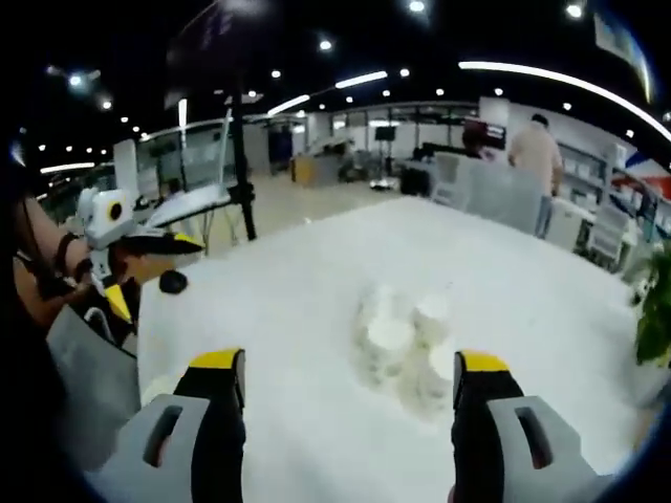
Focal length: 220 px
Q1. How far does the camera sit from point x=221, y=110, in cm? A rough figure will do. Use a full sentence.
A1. In camera coordinates, point x=221, y=110 has a depth of 410 cm.

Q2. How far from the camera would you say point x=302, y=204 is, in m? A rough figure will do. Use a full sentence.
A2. Seen from the camera, point x=302, y=204 lies at a depth of 3.80 m.

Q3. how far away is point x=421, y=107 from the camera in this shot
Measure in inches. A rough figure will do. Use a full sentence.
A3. Point x=421, y=107 has a depth from the camera of 166 in.

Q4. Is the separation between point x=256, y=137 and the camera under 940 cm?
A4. yes

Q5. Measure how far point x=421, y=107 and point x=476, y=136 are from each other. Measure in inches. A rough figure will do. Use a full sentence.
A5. The Euclidean distance from point x=421, y=107 to point x=476, y=136 measures 115 in.

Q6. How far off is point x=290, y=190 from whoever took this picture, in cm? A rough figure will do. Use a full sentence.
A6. Along the camera's viewing axis, point x=290, y=190 is 485 cm out.

